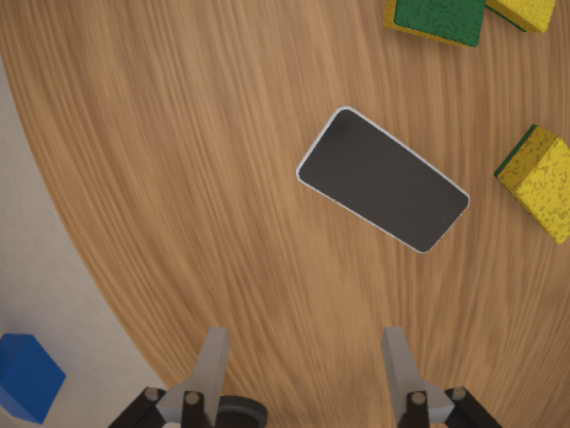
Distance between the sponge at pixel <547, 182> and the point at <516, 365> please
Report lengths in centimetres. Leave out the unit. 34.1
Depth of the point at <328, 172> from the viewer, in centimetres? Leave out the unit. 26.0
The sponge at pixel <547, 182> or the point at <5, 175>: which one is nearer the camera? sponge at pixel <547, 182>
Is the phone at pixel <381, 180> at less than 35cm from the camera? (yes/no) Yes
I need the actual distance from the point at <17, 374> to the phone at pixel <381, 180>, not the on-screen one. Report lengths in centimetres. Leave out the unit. 251.2
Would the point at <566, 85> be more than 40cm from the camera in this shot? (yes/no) No
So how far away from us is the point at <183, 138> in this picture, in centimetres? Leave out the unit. 25.9
